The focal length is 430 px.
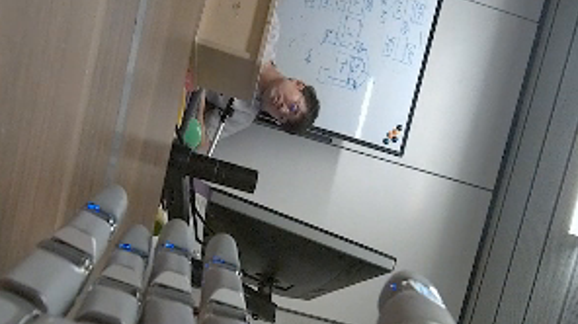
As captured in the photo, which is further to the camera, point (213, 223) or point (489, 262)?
point (489, 262)

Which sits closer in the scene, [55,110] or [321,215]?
[55,110]

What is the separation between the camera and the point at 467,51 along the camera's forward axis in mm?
2522

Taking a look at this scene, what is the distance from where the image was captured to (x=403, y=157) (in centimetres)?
245.1

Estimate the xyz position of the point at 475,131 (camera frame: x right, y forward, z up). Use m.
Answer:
(1.011, 2.514, 0.128)

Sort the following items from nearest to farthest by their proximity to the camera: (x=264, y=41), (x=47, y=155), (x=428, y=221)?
(x=47, y=155) → (x=264, y=41) → (x=428, y=221)

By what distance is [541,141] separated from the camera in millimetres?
2284

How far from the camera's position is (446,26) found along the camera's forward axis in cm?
250.8

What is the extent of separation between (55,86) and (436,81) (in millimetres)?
2469

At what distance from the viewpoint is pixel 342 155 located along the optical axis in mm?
2403

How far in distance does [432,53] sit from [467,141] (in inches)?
18.82

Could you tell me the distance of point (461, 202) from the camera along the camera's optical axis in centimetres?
248.5

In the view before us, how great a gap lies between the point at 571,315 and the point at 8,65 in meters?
2.126

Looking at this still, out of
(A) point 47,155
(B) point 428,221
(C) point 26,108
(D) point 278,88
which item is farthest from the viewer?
(B) point 428,221

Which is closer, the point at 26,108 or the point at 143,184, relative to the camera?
the point at 26,108

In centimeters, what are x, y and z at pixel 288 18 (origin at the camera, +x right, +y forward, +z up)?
(-1.5, 217.9, 60.0)

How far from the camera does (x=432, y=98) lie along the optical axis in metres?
2.486

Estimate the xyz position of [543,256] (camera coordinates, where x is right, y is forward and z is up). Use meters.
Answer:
(1.155, 2.019, -0.414)

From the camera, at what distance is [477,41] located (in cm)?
253.1

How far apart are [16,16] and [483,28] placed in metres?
2.680

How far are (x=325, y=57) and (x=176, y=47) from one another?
1.744 metres

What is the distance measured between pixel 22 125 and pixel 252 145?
215.2 cm

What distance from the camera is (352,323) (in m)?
2.419
